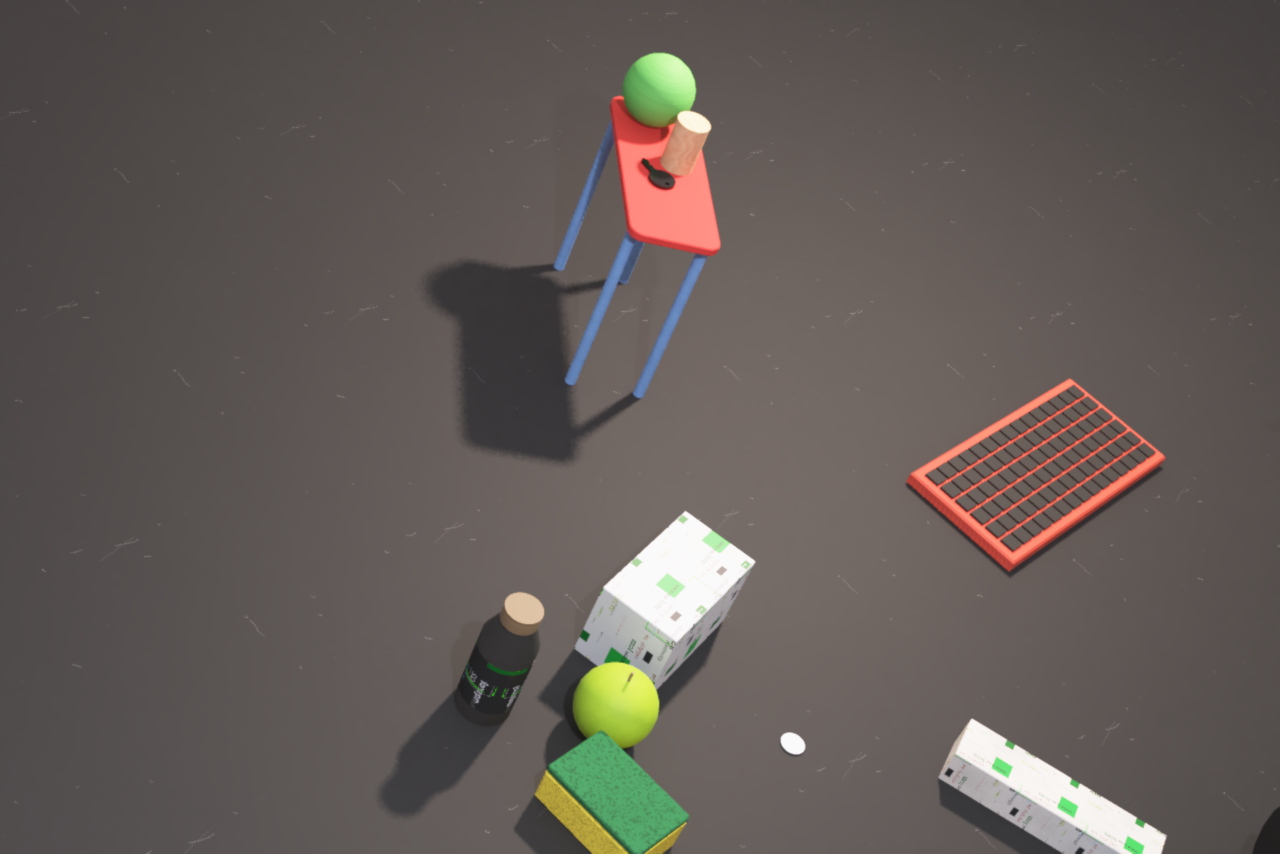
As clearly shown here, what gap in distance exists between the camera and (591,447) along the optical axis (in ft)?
5.74

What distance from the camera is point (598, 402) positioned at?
1799 millimetres

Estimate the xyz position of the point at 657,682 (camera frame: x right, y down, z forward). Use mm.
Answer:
(14, 202, 1545)

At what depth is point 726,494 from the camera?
5.793ft

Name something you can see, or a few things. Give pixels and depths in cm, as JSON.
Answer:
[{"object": "key", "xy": [659, 177], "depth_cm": 173.7}, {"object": "bottle", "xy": [500, 662], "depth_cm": 143.2}]

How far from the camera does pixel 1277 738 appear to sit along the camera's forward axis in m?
1.77

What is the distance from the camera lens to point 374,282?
1.82 meters

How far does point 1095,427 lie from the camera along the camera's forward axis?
2.01 m

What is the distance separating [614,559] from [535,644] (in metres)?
0.23

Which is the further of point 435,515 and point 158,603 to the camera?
point 435,515

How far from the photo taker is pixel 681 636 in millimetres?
1510

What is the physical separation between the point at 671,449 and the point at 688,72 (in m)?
0.34

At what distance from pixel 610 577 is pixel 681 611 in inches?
4.97

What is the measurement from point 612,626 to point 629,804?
162mm

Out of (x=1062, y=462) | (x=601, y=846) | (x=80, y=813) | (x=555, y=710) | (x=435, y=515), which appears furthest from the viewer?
(x=1062, y=462)

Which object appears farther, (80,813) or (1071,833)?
(1071,833)

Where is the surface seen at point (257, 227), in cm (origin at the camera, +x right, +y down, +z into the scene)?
(-35.6, -18.6, 181.8)

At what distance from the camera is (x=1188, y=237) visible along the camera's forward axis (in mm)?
2399
